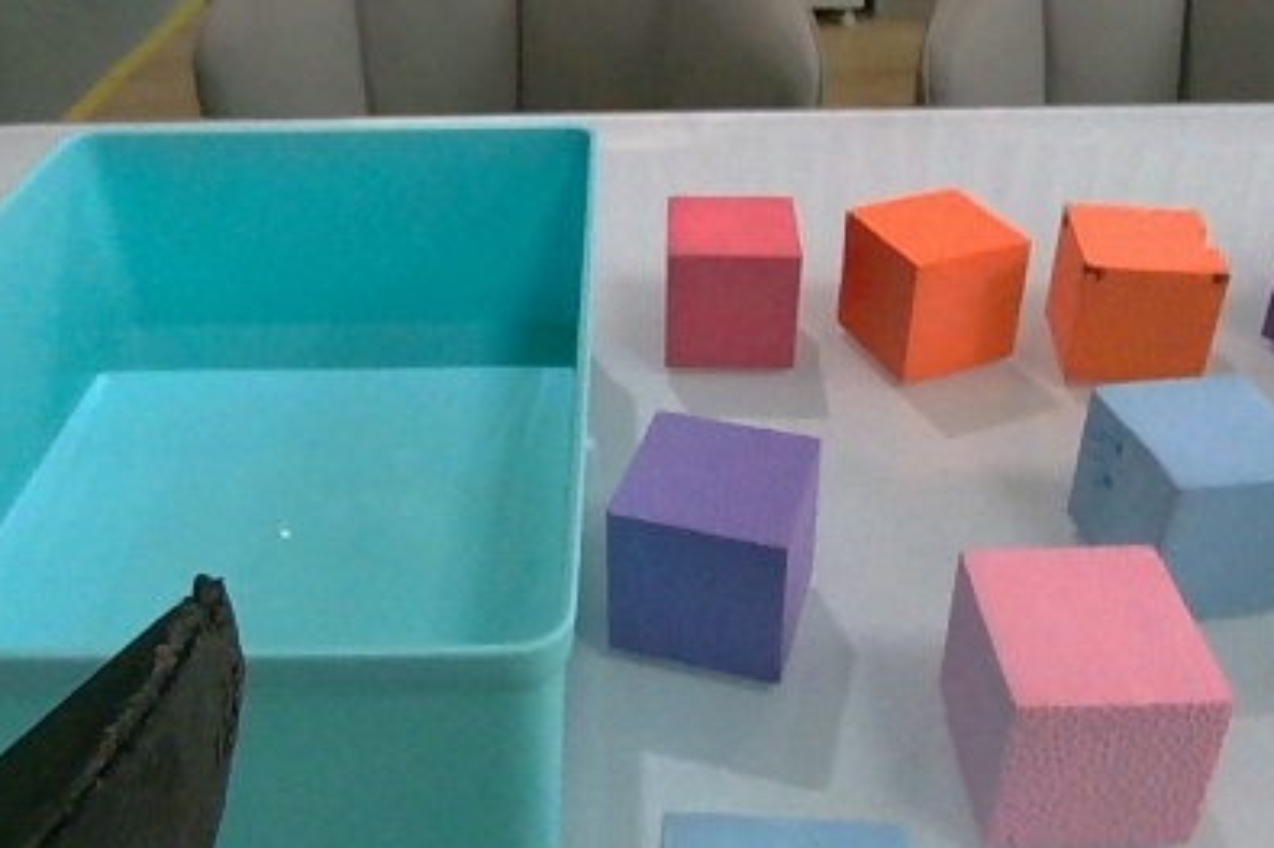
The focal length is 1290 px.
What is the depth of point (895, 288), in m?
0.559
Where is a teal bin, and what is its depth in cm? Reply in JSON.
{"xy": [272, 362], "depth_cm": 59.0}
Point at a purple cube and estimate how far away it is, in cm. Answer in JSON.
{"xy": [711, 517], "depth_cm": 40.0}
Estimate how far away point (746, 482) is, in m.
0.414
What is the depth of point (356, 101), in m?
1.022
